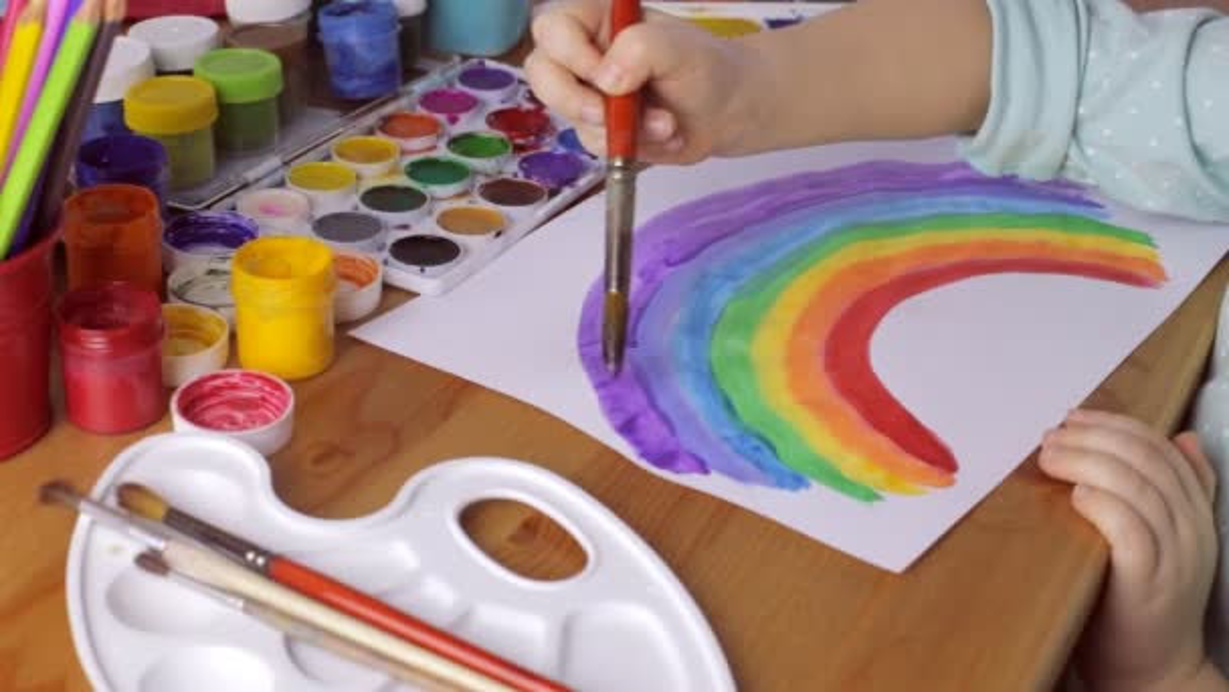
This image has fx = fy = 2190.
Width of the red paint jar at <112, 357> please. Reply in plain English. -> Just about 2.9cm.
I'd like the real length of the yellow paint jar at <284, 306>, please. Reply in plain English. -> About 4.4cm.
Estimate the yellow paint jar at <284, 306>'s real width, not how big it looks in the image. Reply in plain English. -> Somewhere near 3.0cm.
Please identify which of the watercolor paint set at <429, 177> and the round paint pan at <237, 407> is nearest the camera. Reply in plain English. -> The round paint pan is closer.
